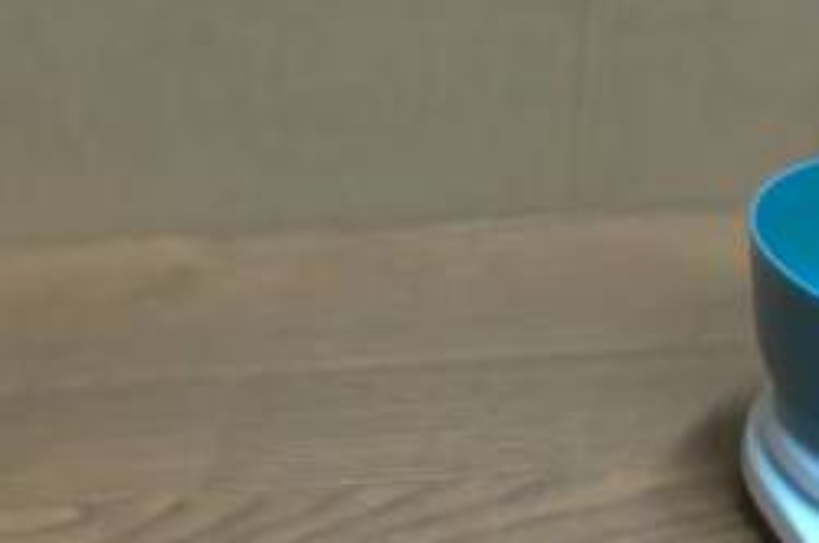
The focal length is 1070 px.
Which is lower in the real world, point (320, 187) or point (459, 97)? Point (320, 187).
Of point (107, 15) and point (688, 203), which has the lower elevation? Point (688, 203).
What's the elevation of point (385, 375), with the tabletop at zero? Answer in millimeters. Approx. 0 millimeters.
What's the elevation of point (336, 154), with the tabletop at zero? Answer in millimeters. Approx. 40 millimeters.
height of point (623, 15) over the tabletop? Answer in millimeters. Approx. 110 millimeters.
